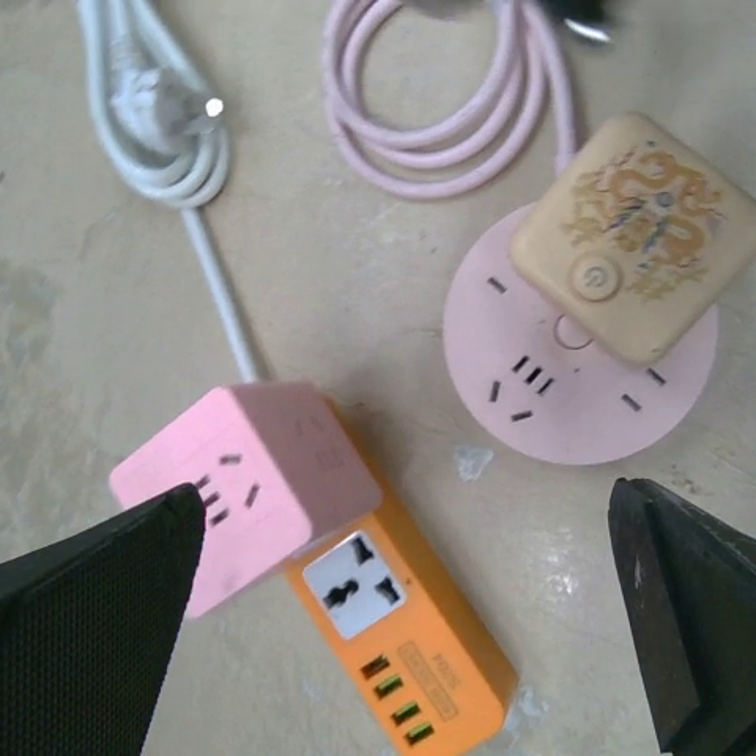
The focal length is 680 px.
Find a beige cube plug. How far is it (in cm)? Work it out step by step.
Location: (644, 232)
Edge pixels: (571, 317), (703, 161)
Size in the image = √((703 - 571)² + (317 - 161)²) = 204 px
Physical size ≈ 5.4 cm
Distance = focal length × physical size / size in the image = 680 × 5.4 / 204 = 18.0 cm
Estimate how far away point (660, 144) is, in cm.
18.4
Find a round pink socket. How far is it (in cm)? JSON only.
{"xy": [578, 408], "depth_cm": 25.6}
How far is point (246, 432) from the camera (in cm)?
21.5
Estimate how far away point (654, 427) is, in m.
0.250
